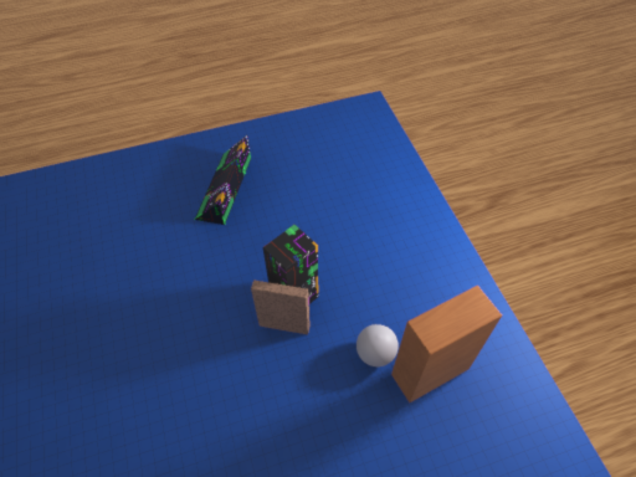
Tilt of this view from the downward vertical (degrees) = 35
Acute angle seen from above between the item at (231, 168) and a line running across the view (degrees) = 78
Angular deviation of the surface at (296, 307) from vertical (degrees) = 0
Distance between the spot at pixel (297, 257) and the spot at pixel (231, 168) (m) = 0.28
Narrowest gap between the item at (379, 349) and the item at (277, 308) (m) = 0.07
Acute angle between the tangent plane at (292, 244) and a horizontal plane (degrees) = 0
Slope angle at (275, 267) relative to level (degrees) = 89
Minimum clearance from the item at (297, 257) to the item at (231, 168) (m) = 0.16
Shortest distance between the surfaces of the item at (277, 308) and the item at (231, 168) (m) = 0.18
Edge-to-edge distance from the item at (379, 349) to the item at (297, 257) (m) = 0.09
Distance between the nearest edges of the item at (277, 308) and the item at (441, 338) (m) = 0.13
